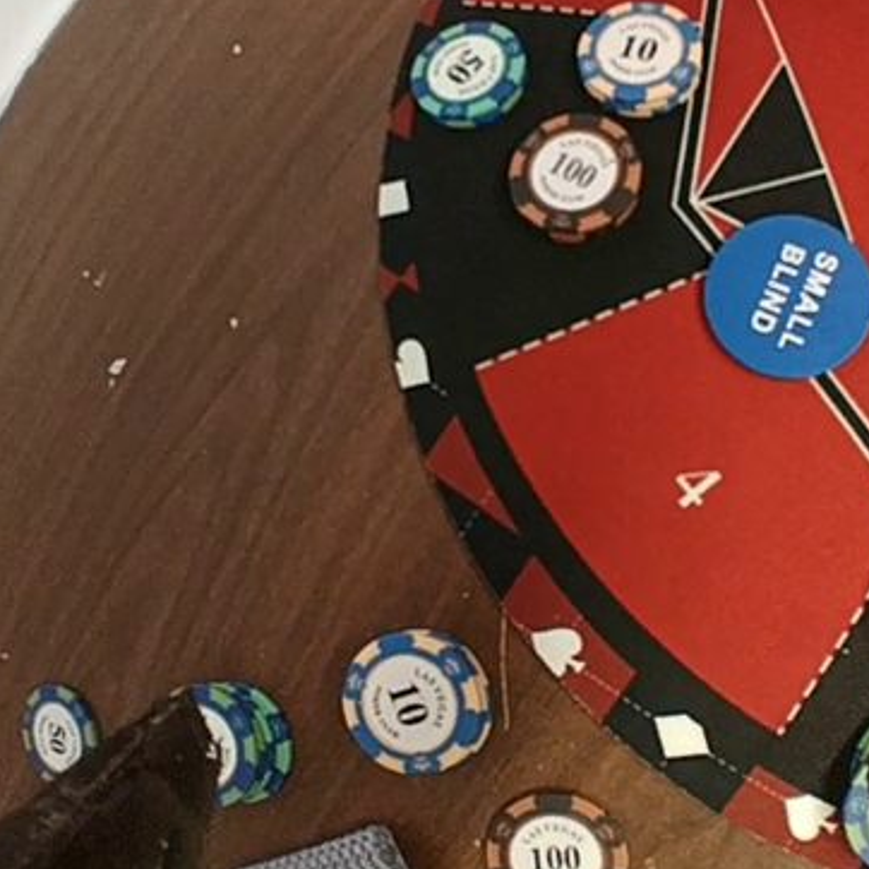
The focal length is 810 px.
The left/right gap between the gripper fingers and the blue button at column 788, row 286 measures 2.7 inches to the right.
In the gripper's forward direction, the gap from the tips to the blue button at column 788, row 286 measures 5.7 inches.
